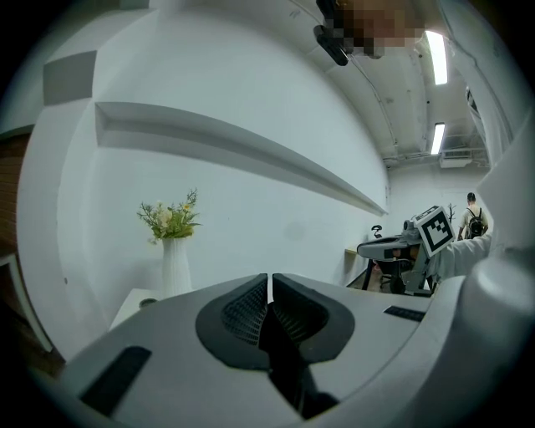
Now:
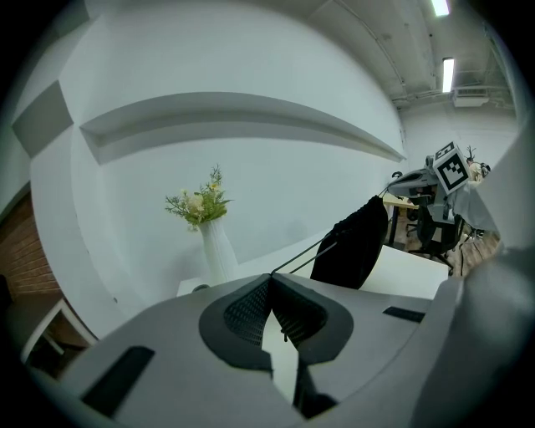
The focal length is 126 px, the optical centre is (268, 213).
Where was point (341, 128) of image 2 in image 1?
[327, 179]
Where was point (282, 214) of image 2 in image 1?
[253, 249]
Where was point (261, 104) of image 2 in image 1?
[257, 142]
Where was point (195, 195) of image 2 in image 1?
[167, 209]
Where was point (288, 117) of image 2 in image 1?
[280, 160]
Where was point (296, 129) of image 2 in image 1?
[285, 172]
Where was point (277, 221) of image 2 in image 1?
[246, 255]
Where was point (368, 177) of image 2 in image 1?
[346, 228]
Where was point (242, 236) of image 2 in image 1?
[207, 261]
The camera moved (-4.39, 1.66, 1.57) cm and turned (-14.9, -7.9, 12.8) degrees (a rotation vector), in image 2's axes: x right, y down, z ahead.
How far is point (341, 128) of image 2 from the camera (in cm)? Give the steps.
Match in image 1: (327, 179)
Lens distortion: too large to triangulate
Estimated depth: about 86.4 cm
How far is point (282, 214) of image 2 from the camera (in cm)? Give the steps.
Match in image 1: (253, 249)
Lens distortion: small
Corrected for the turn = (253, 249) rotated by (14.9, 7.9, -12.8) degrees = (275, 216)
Shift in x = 275 - 282 = -7 px, too small to triangulate
Estimated depth: about 77.3 cm
